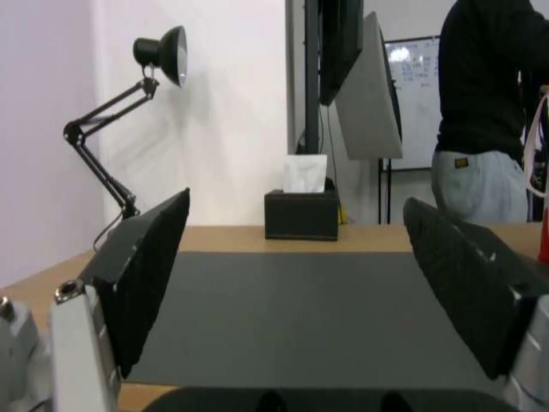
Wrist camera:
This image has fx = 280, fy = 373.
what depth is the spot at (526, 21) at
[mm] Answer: 1039mm
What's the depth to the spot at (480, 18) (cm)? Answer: 116cm
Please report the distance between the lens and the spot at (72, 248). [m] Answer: 0.98m
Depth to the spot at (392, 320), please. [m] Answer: 0.38m
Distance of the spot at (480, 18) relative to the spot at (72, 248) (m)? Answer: 1.75m
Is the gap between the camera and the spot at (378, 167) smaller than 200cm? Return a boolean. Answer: false
